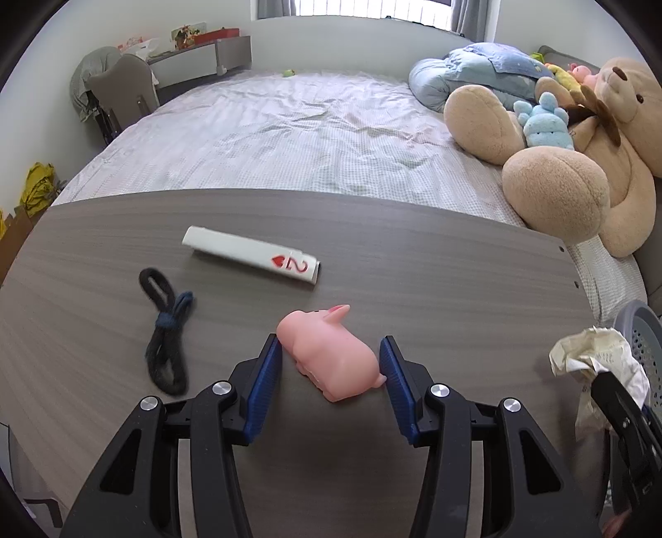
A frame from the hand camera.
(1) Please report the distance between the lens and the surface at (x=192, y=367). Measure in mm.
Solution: about 118mm
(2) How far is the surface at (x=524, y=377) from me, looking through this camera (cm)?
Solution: about 11.7cm
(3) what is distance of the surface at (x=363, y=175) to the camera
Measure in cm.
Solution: about 39.9cm
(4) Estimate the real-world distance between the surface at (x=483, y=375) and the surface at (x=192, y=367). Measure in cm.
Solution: about 16.4cm
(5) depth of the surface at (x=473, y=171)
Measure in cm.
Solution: about 46.0cm
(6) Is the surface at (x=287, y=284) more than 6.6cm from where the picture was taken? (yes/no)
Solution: yes
